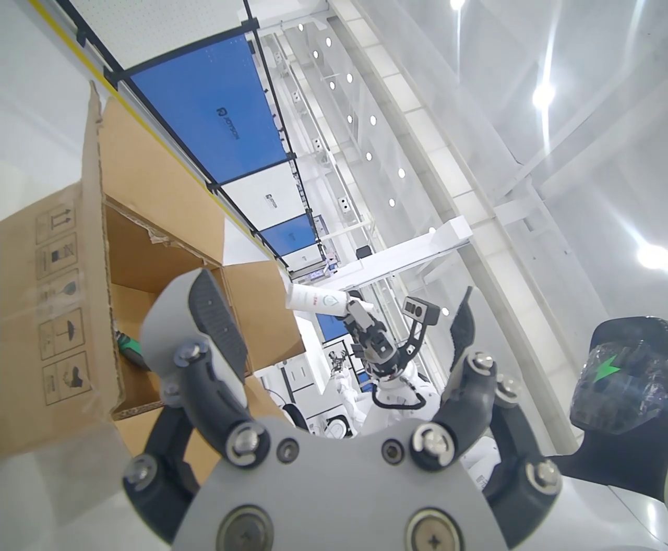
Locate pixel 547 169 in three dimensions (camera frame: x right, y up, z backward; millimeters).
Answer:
(3162, 1624, -3634)

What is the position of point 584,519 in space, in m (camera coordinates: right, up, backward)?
(0.302, -0.304, -0.258)

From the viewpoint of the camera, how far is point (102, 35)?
4.719 feet

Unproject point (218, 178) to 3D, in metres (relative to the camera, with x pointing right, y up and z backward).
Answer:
(-1.452, 1.153, -2.914)

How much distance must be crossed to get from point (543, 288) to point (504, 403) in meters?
5.526

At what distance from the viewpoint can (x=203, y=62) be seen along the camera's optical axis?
1.814 metres

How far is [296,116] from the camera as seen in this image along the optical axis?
6681 mm

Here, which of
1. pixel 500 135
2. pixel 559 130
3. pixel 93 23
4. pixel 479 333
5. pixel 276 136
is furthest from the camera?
pixel 500 135

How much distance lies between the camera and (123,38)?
59.11 inches

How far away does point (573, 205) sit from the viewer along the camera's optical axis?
137.88 inches

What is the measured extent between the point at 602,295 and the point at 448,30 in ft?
16.222

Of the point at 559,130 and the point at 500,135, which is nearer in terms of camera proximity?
the point at 559,130

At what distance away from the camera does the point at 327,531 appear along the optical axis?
45 millimetres

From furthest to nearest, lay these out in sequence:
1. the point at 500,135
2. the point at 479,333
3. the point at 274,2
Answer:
the point at 274,2
the point at 500,135
the point at 479,333

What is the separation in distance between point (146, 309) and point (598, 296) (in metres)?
5.453

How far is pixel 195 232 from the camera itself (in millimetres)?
434

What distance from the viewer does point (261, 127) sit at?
8.087 feet

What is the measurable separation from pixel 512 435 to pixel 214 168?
3299mm

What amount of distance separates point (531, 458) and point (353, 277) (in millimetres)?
5730

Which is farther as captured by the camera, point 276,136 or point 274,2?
point 274,2

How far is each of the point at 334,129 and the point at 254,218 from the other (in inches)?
188.82

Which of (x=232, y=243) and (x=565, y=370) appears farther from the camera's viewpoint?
(x=565, y=370)

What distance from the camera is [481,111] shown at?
4.021 m
